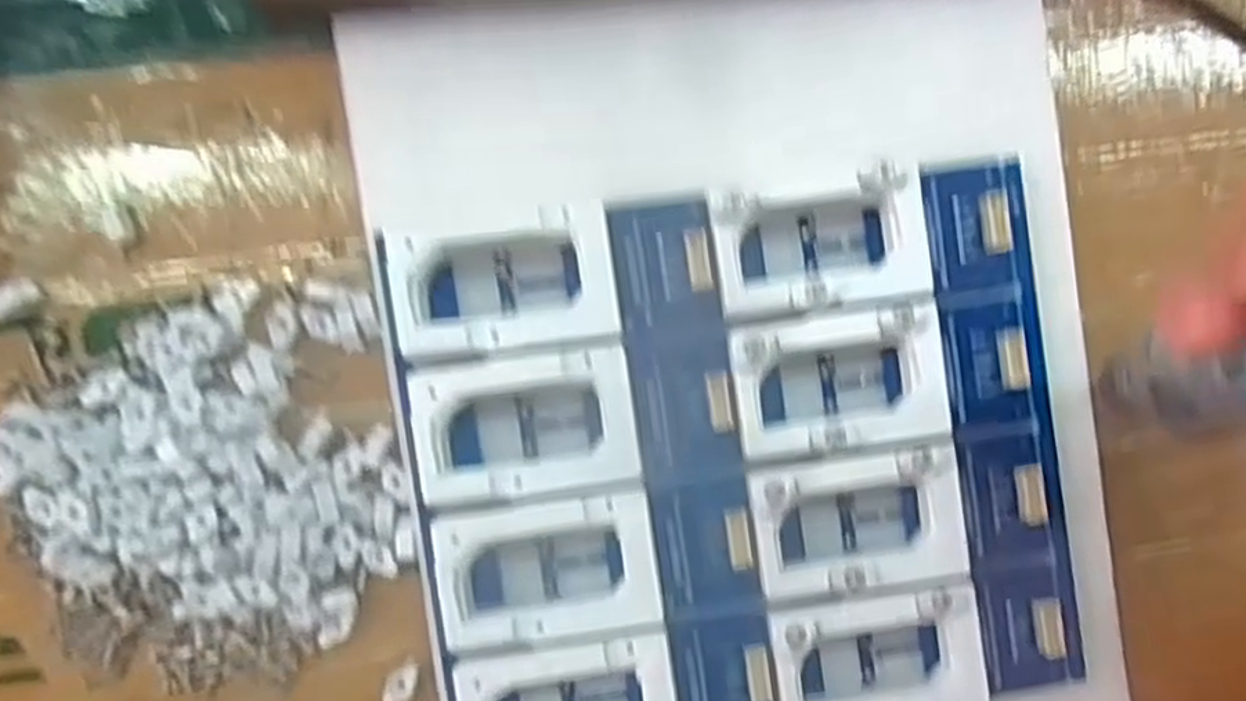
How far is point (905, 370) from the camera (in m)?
0.276
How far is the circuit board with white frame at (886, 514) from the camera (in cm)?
28.7
